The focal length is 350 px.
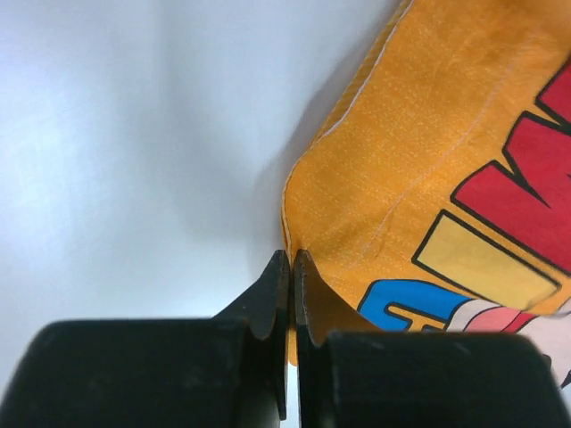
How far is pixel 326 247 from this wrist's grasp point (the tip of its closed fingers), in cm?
1.7

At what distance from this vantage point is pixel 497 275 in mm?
169

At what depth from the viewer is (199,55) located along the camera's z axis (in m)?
0.116

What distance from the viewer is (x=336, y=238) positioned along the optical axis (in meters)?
0.153

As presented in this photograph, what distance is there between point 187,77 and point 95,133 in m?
0.038

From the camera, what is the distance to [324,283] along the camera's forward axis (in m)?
0.105

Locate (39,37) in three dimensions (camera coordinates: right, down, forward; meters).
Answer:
(-0.077, -0.054, 0.106)

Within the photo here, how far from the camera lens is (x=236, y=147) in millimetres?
132

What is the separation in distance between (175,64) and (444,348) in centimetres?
11.7

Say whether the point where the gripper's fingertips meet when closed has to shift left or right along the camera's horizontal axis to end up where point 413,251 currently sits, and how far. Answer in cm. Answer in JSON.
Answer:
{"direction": "right", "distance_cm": 5.6}

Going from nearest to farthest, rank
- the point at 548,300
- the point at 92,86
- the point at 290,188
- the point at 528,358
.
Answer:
the point at 528,358 → the point at 92,86 → the point at 290,188 → the point at 548,300

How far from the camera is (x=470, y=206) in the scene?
15.5 cm

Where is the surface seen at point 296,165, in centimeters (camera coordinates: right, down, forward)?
(0.3, -2.0, 14.2)

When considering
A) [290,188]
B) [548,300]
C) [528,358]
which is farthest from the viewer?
[548,300]

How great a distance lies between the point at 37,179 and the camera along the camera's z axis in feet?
0.409

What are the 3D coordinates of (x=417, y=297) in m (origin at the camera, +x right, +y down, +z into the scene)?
(0.064, 0.041, 0.173)

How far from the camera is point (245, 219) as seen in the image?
14.6 centimetres

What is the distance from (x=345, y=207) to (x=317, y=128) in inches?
1.38

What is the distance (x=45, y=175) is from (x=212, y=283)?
0.254 ft

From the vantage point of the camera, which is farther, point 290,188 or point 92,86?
point 290,188

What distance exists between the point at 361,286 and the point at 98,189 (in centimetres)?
12.0

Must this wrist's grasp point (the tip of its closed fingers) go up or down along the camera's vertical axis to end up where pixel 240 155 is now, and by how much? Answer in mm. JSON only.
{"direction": "up", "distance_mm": 42}

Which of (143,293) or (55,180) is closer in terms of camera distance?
(55,180)

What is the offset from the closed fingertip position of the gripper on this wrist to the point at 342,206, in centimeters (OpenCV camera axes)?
(2.1, -2.3, -0.1)

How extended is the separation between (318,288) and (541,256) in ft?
0.422

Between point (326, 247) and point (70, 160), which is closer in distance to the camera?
point (70, 160)

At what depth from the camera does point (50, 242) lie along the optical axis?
13.6 centimetres
